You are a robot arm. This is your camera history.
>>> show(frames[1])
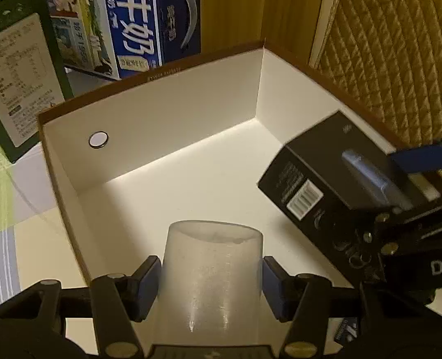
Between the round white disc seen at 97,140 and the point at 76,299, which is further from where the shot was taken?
It's the round white disc seen at 97,140.
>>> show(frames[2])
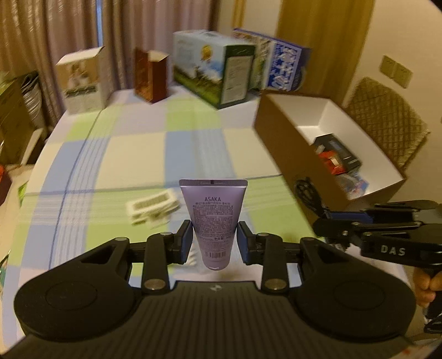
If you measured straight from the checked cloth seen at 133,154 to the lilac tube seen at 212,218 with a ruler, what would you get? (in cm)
Looks like 36.2 cm.
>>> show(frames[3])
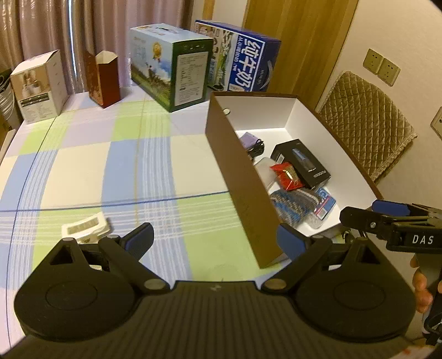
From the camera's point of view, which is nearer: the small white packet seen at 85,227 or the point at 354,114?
Going with the small white packet seen at 85,227.
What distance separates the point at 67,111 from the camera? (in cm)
Roughly 48.6 cm from the viewpoint.
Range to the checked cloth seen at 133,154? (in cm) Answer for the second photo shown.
The depth is 43.3 cm.
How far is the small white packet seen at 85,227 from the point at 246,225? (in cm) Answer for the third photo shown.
Looks like 27.0 cm.
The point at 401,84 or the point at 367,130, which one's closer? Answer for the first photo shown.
Pretty sure it's the point at 367,130.
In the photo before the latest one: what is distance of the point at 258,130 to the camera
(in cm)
The point at 258,130 sits about 51.2 cm away.
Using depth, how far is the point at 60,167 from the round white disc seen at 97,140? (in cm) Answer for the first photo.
That's roughly 4.7 cm.
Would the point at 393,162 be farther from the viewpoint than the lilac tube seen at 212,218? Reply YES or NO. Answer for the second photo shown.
YES.
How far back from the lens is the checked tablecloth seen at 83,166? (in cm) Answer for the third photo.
Roughly 38.1 cm.
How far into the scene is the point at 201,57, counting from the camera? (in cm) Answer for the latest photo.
Somewhere near 46.3 cm.
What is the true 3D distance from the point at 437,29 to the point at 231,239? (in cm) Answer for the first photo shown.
I'd say 57.0 cm.
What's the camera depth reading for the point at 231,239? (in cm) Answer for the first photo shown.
Estimated at 14.4 cm.
